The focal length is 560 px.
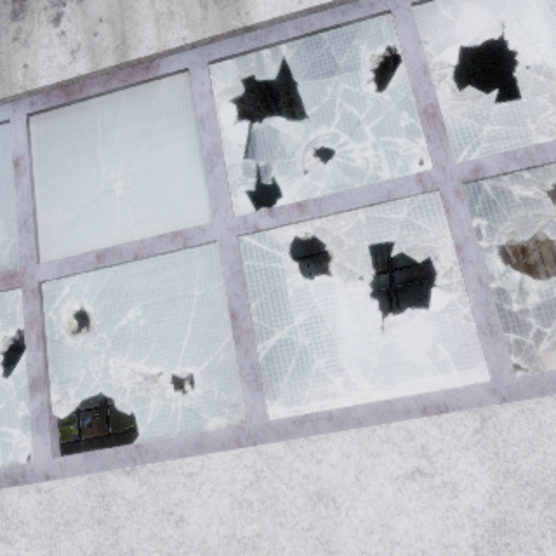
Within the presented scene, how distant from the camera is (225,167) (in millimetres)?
2843

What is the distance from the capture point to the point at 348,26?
291 centimetres

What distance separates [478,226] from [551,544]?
11.4m

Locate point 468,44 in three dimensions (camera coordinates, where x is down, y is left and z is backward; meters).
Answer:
(-2.46, -1.99, -5.79)

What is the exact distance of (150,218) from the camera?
897cm

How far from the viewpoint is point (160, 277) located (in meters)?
14.1

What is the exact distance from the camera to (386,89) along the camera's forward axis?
6513 mm

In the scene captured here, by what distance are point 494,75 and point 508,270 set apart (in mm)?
5373

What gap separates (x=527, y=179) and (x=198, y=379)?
43.9 feet

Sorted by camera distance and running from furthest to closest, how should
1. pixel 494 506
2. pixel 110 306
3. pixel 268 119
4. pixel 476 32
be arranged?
pixel 110 306 → pixel 268 119 → pixel 476 32 → pixel 494 506

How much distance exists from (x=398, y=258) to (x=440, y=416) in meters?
13.6

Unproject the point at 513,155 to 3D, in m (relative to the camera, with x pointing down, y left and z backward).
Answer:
(-0.57, -1.09, -2.58)

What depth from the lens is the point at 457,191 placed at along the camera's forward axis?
2.60 metres

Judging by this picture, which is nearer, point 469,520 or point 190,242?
point 469,520

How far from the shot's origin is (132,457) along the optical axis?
2.66 meters

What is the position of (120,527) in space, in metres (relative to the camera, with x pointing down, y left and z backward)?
(1.13, 0.72, -2.55)

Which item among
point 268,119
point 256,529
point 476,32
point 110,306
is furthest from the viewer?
point 110,306

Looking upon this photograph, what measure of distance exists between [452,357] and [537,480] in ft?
53.5

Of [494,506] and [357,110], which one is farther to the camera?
[357,110]

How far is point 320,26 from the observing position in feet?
9.46

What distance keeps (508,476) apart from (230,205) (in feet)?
5.67

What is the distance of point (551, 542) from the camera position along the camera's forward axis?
2.24 meters

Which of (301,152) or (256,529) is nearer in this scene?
(256,529)
